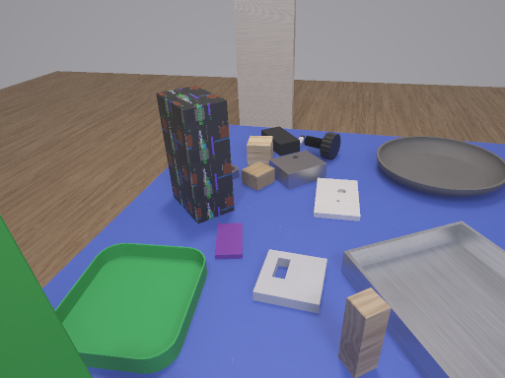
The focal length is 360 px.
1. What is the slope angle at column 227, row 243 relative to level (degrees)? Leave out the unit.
0
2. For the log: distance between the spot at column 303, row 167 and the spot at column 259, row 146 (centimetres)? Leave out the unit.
9.2
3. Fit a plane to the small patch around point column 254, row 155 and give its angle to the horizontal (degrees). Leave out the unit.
90
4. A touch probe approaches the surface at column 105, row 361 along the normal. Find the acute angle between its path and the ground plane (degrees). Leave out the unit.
0
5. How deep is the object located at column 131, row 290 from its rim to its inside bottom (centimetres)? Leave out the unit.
1.9
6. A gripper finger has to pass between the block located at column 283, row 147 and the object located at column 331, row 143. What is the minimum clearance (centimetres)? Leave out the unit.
1.1
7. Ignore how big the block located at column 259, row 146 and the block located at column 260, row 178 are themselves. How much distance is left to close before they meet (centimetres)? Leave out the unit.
3.1
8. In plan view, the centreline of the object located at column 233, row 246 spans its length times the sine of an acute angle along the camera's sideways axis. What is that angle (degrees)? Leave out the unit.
0
